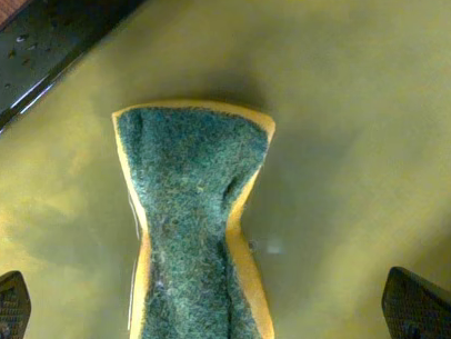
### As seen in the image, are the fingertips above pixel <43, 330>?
Yes.

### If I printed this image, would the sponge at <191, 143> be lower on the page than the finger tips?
No.

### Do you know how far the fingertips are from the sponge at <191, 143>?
About 4.3 cm.

